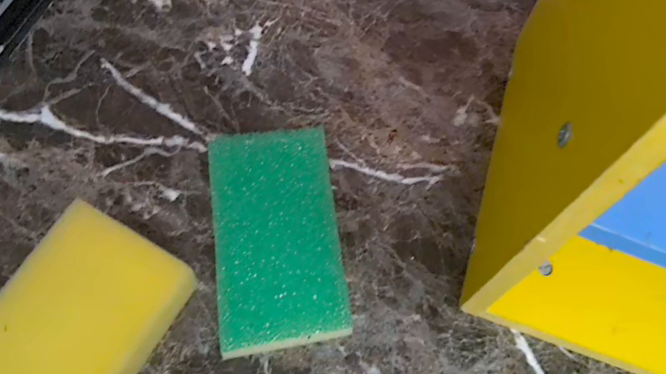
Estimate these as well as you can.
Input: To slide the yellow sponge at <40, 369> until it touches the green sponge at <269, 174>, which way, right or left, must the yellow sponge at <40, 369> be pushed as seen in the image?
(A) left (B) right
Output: B
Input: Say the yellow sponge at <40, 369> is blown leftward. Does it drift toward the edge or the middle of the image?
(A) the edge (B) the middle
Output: A
